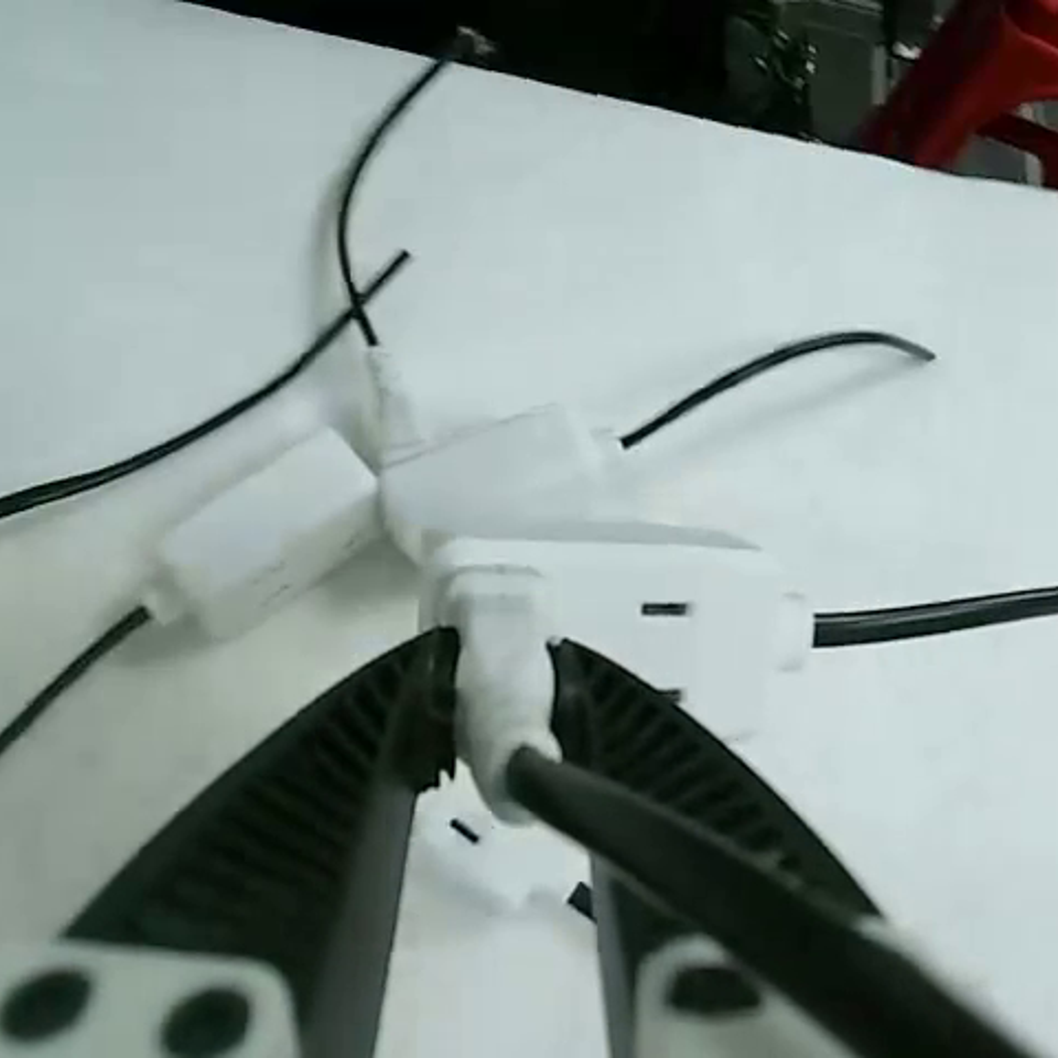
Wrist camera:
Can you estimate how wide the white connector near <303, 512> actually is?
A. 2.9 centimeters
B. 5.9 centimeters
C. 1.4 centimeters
A. 2.9 centimeters
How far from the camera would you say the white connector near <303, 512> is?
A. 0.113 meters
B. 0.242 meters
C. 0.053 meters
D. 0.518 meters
B. 0.242 meters
